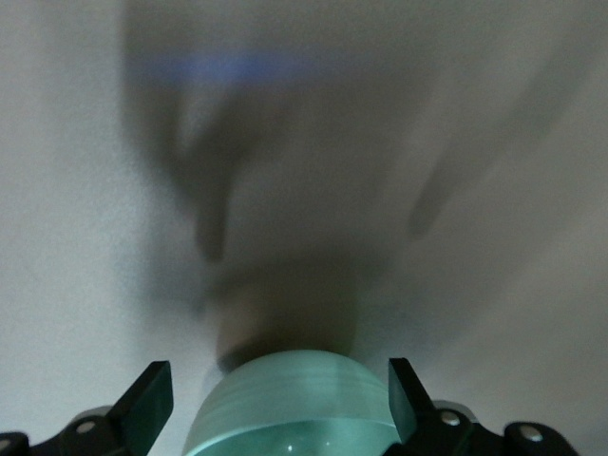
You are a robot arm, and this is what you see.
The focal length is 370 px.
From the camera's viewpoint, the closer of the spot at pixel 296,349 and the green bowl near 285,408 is the green bowl near 285,408.
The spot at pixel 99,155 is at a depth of 13.2 cm.
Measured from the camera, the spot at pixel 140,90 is 11.9 cm away.
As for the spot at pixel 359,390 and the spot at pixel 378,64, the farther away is the spot at pixel 359,390.
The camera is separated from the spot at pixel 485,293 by 21.1 cm.
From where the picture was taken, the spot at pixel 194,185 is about 14.4 cm away.
